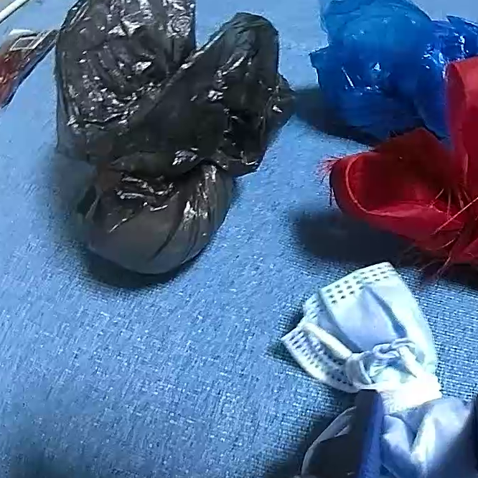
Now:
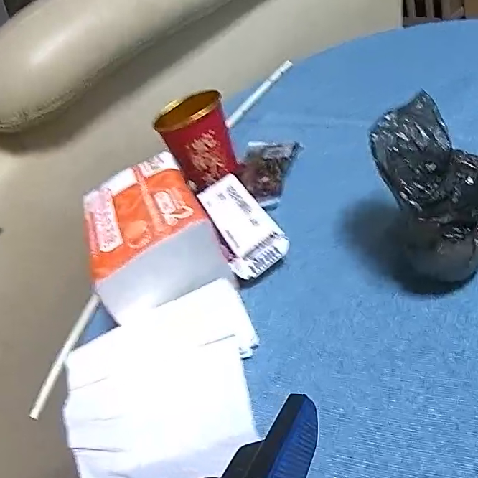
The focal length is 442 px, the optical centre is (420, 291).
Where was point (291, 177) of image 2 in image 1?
[28, 79]
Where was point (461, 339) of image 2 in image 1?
[148, 382]
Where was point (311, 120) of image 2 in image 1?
hidden
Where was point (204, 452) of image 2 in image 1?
out of view
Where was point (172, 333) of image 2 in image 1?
out of view
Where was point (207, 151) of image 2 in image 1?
out of view
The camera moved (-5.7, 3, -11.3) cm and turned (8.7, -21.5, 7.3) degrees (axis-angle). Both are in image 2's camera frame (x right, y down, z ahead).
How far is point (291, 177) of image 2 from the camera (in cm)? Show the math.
Same point in image 1: (28, 79)
Lens distortion: too large to triangulate
Estimated depth ≈ 37.0 cm
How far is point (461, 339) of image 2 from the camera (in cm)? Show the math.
Same point in image 1: (148, 382)
Lens distortion: too large to triangulate
Estimated depth ≈ 25.0 cm
